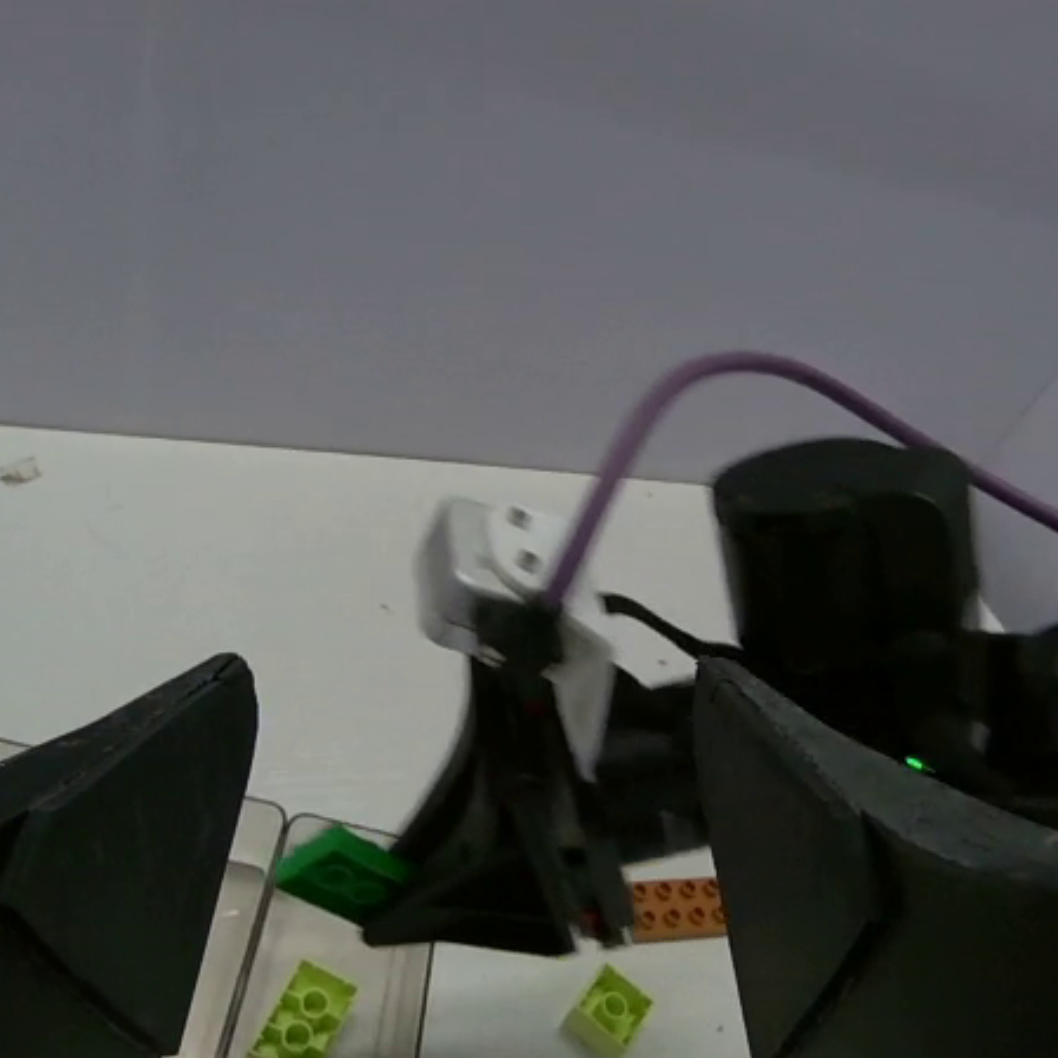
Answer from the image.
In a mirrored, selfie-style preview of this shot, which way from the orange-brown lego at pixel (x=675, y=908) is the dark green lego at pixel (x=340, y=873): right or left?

right

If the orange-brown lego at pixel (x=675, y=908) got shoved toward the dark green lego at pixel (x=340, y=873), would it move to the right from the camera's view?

no

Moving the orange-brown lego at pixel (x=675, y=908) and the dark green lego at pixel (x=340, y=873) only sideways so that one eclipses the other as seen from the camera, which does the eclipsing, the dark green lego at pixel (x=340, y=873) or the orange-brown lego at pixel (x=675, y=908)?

the dark green lego

